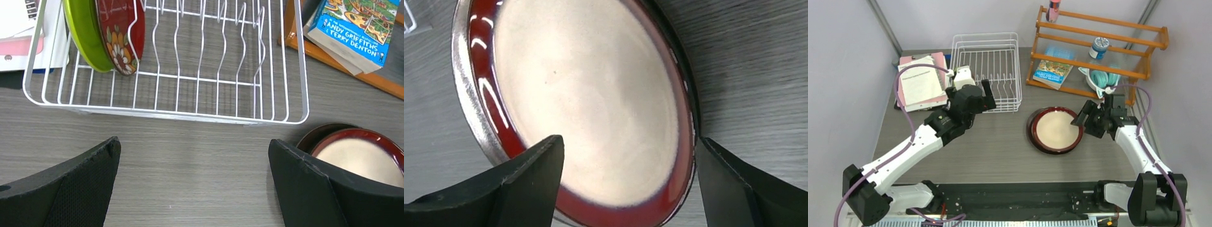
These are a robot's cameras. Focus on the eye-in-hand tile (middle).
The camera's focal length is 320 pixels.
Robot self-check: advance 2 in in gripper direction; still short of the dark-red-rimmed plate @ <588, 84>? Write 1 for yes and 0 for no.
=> 1
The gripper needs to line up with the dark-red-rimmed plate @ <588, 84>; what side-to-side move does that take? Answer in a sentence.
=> The lateral move that lines the hand up with the dark-red-rimmed plate @ <588, 84> is 28 mm to the left.
